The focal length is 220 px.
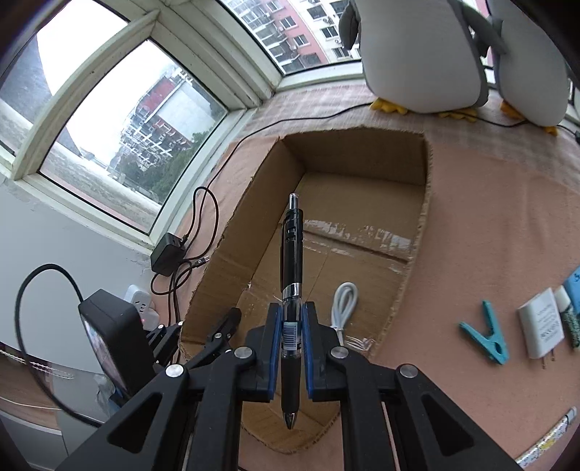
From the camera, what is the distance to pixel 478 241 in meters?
0.145

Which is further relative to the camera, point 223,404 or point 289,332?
point 289,332

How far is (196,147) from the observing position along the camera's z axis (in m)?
0.443

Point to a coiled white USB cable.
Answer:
(344, 304)

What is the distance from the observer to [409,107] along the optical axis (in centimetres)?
21.6

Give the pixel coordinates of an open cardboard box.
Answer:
(417, 232)

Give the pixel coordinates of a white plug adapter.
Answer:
(540, 326)

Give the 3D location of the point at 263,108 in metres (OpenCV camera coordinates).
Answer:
(-0.064, -0.334, 0.441)

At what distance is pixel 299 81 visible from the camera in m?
0.385

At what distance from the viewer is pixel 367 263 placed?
7.56 inches

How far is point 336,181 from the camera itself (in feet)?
0.795

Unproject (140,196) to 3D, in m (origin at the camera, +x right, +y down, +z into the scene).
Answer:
(-0.318, -0.116, 0.382)

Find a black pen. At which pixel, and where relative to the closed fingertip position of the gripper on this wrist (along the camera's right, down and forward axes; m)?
(291, 275), offset (-0.001, -0.023, -0.010)

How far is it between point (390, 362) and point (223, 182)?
374 millimetres

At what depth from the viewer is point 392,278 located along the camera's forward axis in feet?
0.574

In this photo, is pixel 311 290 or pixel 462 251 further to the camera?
pixel 311 290

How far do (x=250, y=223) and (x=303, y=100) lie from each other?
12.13 inches

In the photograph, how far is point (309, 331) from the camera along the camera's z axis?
9.5 cm

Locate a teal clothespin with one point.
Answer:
[494, 342]

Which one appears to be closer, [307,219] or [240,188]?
[307,219]

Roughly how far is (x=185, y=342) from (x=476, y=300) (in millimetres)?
276

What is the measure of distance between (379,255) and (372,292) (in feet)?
0.109
